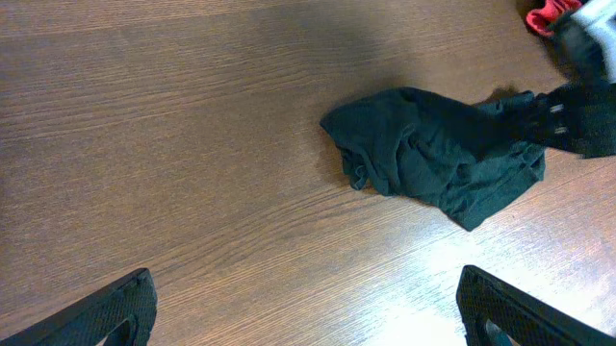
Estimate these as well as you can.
Answer this for the image: the spot at 141,293 closer to the camera than the spot at 27,24? True or false?
true
What's the distance from my viewpoint to the spot at 67,118?
About 29.8 centimeters from the camera.
The spot at 16,150: less than 50 centimeters from camera? True or false?
true
Find the depth of the spot at 15,65.
I'd say 29.4 centimeters.
